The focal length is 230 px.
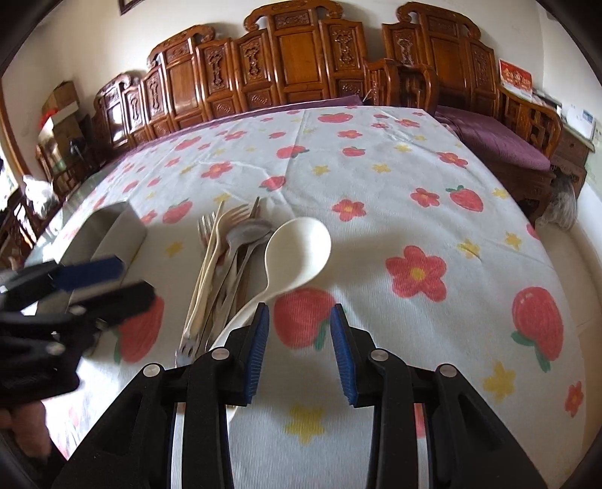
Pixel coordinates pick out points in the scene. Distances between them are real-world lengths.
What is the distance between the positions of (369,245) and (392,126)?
333 millimetres

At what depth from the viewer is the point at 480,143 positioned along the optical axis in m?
0.517

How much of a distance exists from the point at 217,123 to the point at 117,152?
3.487ft

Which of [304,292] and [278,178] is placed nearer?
[304,292]

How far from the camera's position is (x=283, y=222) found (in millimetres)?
235

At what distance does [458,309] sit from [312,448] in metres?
0.143

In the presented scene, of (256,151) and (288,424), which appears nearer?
(288,424)

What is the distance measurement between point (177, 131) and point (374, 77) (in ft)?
3.838

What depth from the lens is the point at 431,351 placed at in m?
0.130

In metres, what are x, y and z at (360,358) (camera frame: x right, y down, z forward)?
(0.023, 0.039, 0.079)

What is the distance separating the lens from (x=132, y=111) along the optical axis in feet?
3.537

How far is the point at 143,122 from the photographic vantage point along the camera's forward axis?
112.8 centimetres

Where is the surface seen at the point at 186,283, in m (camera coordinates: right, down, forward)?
(-0.109, 0.028, 0.202)

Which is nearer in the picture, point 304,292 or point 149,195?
point 304,292

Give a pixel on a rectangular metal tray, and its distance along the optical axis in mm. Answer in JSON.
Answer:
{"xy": [109, 233], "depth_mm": 199}

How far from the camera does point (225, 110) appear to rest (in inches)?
42.40

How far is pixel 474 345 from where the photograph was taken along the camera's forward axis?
0.123 metres

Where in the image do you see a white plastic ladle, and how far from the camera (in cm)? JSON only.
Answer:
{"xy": [297, 252], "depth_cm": 18.7}

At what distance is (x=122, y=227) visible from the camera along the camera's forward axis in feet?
0.721
